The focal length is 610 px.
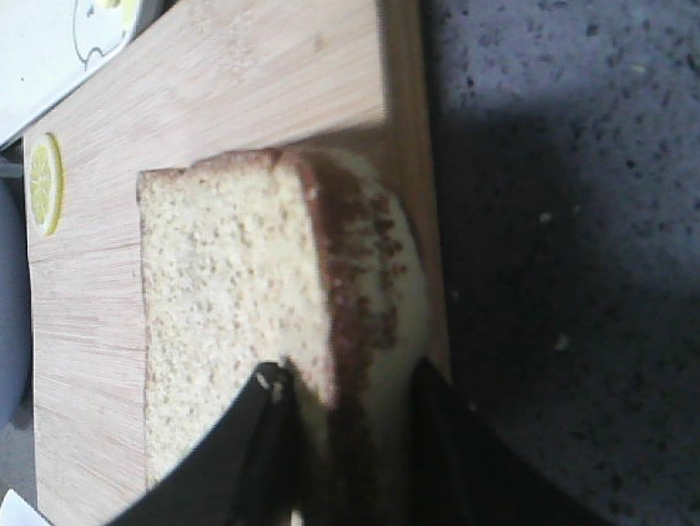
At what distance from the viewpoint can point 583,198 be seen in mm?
129

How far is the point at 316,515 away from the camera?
0.312ft

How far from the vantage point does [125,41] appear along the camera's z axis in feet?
0.872

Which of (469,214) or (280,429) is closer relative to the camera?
(280,429)

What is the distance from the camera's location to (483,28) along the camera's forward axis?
14.6cm

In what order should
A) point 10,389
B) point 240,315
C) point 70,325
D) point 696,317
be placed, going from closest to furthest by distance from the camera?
point 696,317, point 240,315, point 70,325, point 10,389

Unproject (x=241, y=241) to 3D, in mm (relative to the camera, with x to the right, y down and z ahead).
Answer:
(-24, -5, 137)

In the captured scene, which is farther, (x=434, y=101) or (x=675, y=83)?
(x=434, y=101)

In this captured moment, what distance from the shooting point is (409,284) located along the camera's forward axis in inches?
4.00

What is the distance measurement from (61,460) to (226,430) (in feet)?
0.993

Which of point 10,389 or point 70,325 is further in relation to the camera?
point 10,389

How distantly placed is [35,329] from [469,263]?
1.057 ft

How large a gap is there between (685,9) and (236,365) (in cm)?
11.7

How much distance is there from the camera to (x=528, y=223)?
0.138 m

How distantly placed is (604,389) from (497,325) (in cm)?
2.6

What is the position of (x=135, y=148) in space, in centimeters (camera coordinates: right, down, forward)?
(-9.1, -4.9, 25.8)

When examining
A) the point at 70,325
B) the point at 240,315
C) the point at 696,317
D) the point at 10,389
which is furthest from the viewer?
the point at 10,389

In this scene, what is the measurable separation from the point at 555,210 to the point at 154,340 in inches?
5.24

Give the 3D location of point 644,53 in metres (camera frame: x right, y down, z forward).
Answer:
(0.057, -0.040, 0.119)

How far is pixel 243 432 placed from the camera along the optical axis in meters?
0.087

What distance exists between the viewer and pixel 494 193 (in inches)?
5.66

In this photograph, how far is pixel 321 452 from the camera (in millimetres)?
96

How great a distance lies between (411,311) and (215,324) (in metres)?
0.070
